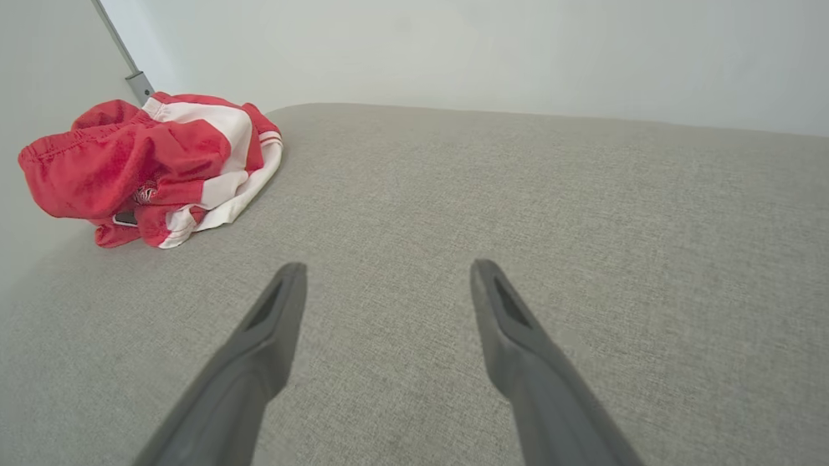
Edge to edge, the garment near (151, 160) spans 21.3cm.
From the lens, the garment near (151, 160) is about 33.0cm away.
